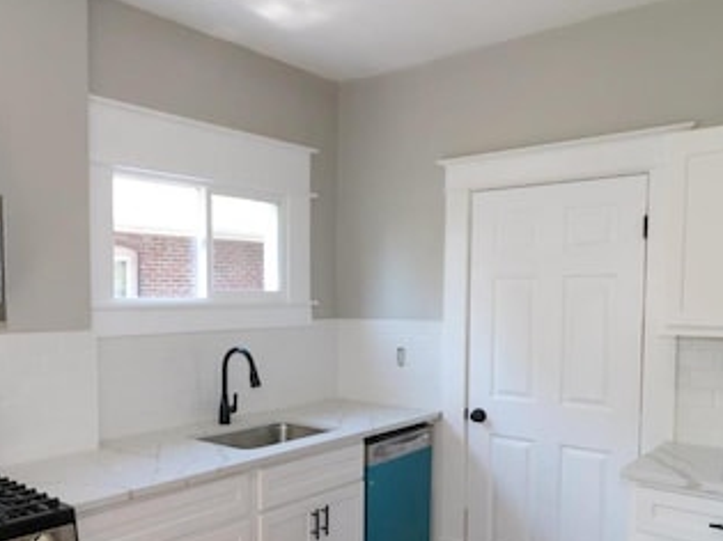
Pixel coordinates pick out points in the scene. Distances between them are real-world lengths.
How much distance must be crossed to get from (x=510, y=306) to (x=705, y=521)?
129cm

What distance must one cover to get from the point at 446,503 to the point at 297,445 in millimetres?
1265

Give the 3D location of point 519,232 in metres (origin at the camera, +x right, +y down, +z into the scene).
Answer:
(0.71, -0.16, 3.63)

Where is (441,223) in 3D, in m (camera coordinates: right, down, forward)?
(0.38, -0.23, 3.86)

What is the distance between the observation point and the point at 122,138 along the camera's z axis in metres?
2.91

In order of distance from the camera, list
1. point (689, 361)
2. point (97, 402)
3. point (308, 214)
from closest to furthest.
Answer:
point (97, 402) → point (689, 361) → point (308, 214)

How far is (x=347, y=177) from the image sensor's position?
4201mm

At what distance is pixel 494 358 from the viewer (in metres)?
3.68

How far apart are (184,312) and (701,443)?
2.20 metres

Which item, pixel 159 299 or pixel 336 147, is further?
pixel 336 147

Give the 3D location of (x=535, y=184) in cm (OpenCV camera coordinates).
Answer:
(76, -38, 360)

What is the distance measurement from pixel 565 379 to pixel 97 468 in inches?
85.2

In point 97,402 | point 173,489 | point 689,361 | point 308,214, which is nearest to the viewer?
point 173,489

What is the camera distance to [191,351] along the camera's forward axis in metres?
3.22

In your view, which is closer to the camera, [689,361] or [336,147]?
[689,361]

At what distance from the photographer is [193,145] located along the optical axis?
10.7 feet

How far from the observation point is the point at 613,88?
11.4ft

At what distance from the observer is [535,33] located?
366 cm

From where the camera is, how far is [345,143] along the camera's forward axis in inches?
166

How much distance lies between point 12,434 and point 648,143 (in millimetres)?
2806

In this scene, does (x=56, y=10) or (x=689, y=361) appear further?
(x=689, y=361)

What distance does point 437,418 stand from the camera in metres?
3.78

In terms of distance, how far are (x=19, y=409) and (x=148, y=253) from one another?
3.20ft
